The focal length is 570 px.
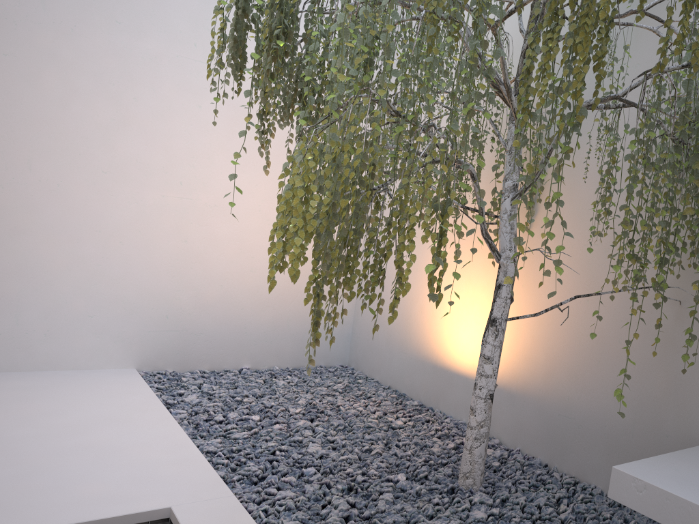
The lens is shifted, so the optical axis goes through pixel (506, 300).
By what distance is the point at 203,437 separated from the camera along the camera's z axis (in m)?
2.79

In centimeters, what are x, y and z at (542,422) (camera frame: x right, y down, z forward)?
(18, 64, 303)

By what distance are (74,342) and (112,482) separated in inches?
72.3

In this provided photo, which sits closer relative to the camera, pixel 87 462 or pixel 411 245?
pixel 411 245

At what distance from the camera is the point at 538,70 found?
160 centimetres

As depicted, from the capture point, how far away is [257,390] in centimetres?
363

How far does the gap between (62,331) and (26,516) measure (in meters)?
2.04

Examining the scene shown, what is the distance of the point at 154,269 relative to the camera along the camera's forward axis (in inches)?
145

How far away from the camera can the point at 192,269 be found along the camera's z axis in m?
3.84

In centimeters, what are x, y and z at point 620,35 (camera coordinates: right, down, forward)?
(51, -129, 280)

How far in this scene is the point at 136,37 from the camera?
345cm

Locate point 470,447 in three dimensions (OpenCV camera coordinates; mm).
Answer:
(-166, 646, 2531)

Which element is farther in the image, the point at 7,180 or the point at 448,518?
the point at 7,180

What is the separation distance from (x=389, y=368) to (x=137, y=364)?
1.61 metres

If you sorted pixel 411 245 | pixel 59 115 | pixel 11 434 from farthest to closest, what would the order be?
pixel 59 115 → pixel 11 434 → pixel 411 245

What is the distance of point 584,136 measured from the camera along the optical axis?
293 cm

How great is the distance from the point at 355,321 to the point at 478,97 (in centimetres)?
338

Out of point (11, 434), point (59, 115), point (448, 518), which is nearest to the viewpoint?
point (448, 518)

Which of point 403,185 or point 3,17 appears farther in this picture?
point 3,17

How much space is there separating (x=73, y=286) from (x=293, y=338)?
139cm

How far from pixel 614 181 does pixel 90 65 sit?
125 inches

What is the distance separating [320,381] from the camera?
4.05 meters

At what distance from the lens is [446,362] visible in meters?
3.70
